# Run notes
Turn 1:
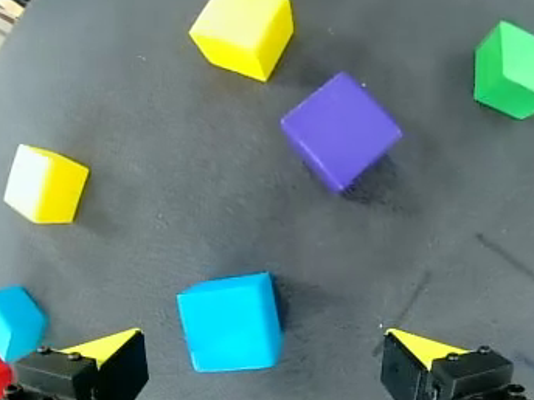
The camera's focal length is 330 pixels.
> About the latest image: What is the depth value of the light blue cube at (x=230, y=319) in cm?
Approx. 10.5 cm
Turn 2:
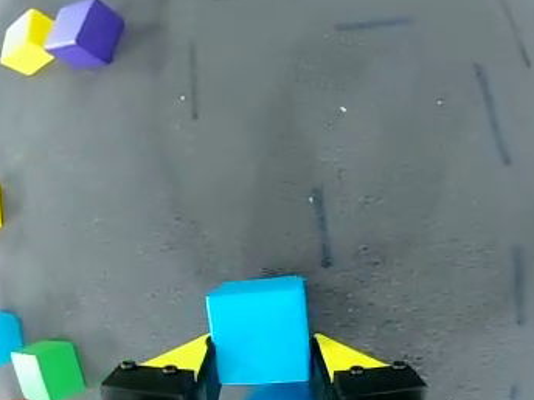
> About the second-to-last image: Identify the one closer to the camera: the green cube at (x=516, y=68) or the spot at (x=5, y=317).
The green cube at (x=516, y=68)
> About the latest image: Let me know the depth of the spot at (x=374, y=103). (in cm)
Approx. 12.6 cm
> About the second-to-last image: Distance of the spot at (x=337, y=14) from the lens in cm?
Approx. 13.6 cm
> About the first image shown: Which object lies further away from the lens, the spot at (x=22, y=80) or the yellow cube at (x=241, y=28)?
The spot at (x=22, y=80)
